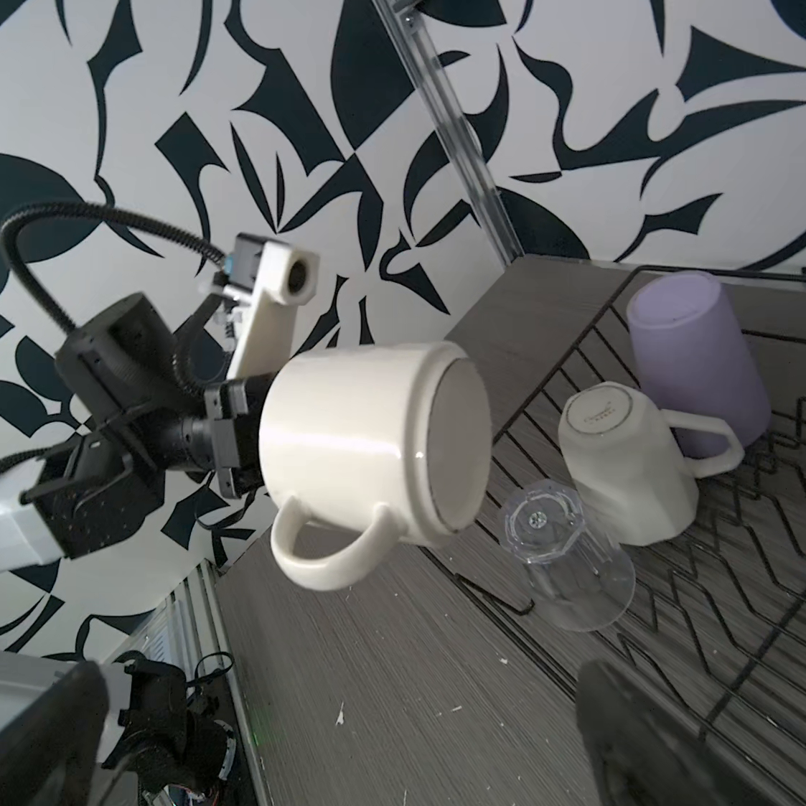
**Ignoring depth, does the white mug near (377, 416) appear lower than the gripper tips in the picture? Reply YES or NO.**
NO

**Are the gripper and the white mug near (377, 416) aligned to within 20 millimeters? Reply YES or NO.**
YES

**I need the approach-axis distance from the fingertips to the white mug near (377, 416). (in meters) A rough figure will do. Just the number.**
0.10

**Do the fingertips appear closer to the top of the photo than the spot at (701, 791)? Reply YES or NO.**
YES

